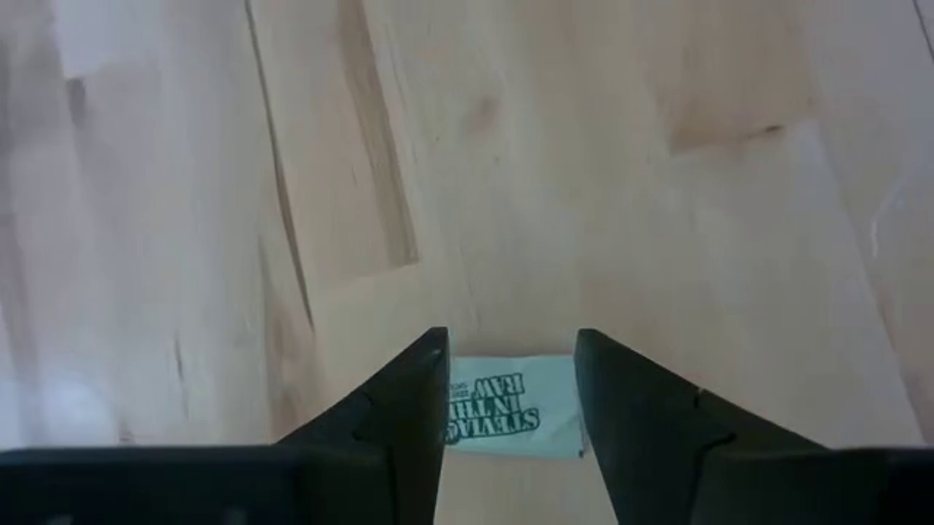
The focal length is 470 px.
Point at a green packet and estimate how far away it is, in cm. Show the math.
Location: (514, 407)
Opposite edges: (515, 359), (515, 454)
Size in pixels = 454 − 359 = 95 px
True size ≈ 3.0 cm
Distance from the camera = focal length × true size ÷ size in pixels = 470 × 3.0 ÷ 95 = 14.8 cm
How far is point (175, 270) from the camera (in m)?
0.178
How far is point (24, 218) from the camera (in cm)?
19.2
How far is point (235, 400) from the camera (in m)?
0.170
